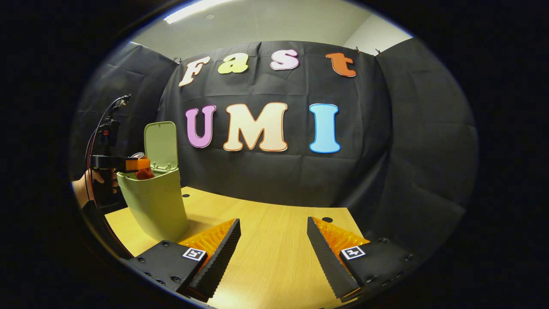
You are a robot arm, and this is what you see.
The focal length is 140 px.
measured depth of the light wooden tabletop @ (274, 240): 437 mm
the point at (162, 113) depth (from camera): 874 mm
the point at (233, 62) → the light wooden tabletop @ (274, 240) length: 1260 mm
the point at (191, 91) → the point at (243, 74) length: 456 mm
